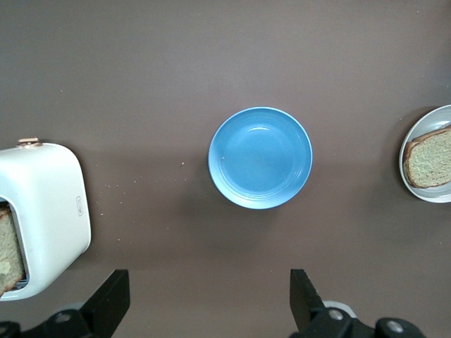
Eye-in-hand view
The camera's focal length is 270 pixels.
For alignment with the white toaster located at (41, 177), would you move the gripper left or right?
left
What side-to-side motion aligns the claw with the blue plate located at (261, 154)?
right 0.074 m
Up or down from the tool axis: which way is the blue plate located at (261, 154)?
up
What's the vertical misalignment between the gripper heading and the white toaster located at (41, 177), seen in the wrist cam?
up 0.032 m
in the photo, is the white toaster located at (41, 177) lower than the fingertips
no
